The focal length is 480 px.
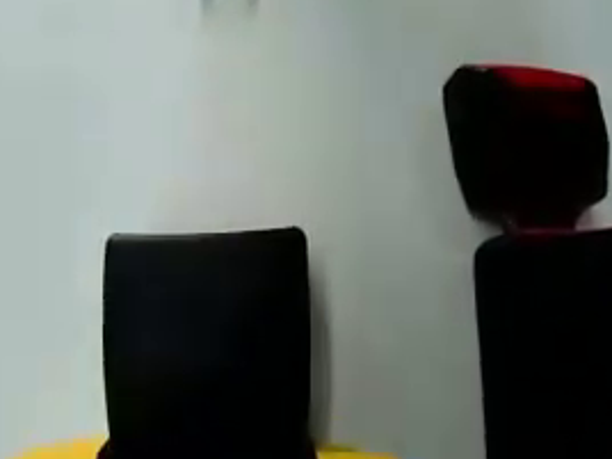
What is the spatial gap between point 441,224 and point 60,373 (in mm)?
128

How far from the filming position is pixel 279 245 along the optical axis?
0.11 m

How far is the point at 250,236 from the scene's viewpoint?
0.11 m

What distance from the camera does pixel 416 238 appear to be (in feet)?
0.49

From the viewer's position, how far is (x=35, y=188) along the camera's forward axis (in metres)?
0.14

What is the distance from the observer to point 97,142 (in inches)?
5.92

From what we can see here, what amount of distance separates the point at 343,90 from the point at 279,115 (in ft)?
0.08

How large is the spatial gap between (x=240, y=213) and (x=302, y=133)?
0.110ft

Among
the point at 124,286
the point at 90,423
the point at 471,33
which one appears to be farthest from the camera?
the point at 471,33

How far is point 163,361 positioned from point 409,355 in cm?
7.4

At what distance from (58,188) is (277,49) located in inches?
3.57

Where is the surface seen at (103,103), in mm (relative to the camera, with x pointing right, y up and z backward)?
(-70, 44, -154)

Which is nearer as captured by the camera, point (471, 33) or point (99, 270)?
point (99, 270)

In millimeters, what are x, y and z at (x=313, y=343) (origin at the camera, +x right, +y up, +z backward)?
(3, -33, -139)

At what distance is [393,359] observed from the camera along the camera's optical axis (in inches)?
5.50

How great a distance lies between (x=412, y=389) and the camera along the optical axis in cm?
13.8

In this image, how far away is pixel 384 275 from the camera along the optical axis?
146 mm

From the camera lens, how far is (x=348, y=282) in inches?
5.69

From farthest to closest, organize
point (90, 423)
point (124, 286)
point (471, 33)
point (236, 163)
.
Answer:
point (471, 33) → point (236, 163) → point (90, 423) → point (124, 286)

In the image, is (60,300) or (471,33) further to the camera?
(471,33)

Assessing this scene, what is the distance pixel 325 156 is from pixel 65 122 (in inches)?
3.60

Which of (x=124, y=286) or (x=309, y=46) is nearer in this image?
(x=124, y=286)

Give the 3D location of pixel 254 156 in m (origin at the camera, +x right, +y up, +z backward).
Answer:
(-0.016, 0.023, -0.153)
